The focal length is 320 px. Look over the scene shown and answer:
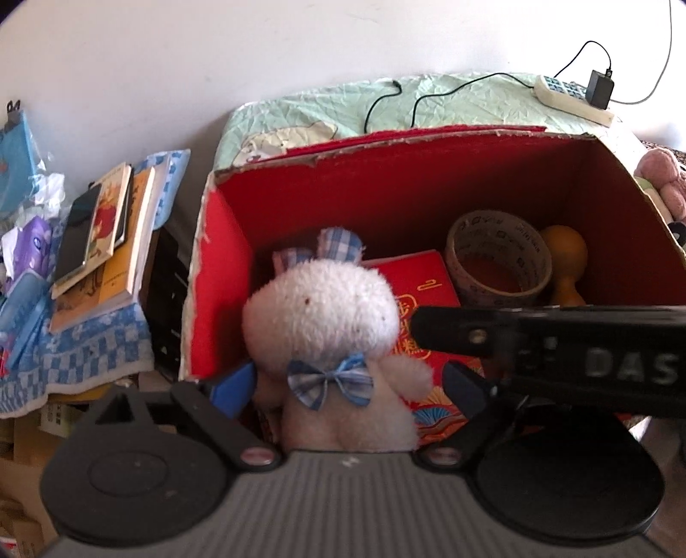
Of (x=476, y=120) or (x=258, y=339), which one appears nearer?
(x=258, y=339)

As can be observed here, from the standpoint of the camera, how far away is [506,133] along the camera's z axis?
0.649ft

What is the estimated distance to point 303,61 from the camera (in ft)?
1.542

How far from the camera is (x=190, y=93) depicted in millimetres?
465

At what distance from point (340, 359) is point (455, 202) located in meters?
0.161

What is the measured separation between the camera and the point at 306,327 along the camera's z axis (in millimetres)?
165

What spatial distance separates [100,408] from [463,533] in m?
0.098

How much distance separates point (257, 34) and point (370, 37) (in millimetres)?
196

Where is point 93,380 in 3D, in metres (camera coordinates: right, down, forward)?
(-0.336, 0.118, 0.299)

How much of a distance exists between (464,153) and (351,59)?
425 millimetres

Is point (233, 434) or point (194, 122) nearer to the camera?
point (233, 434)

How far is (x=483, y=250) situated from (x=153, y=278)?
1.291ft

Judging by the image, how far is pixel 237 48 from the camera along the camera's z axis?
41.6cm

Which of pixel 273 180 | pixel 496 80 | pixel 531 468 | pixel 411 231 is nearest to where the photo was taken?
pixel 531 468

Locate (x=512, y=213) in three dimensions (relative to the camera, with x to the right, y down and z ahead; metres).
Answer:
(0.141, -0.066, 0.261)

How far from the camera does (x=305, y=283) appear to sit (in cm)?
17.4

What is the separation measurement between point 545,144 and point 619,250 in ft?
0.336

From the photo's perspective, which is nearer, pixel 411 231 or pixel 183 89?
pixel 411 231

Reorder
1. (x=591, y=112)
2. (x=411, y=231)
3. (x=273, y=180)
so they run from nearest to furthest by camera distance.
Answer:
(x=273, y=180), (x=411, y=231), (x=591, y=112)

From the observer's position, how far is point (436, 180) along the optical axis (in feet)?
0.753

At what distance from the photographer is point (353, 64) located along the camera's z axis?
1.611 ft

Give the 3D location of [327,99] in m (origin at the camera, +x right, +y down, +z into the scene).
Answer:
(-0.048, -0.323, 0.489)

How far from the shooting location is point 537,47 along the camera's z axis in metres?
0.457
